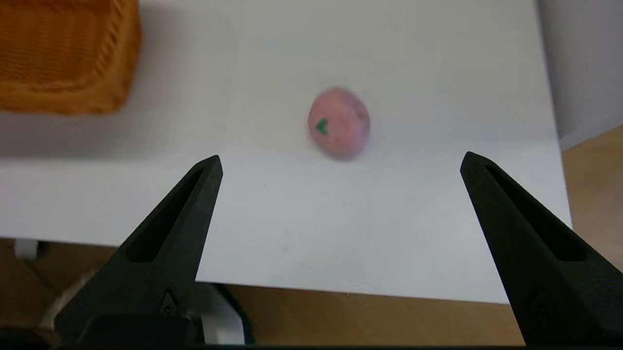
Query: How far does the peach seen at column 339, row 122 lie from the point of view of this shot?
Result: Roughly 33.3 cm from the viewpoint.
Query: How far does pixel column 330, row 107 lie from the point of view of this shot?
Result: Roughly 33.7 cm from the viewpoint.
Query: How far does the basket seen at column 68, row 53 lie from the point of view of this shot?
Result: Roughly 38.6 cm from the viewpoint.
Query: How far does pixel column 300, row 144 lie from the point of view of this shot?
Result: Roughly 36.8 cm from the viewpoint.
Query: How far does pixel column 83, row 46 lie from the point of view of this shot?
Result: Roughly 39.0 cm from the viewpoint.
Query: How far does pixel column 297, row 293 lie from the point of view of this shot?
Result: Roughly 83.6 cm from the viewpoint.
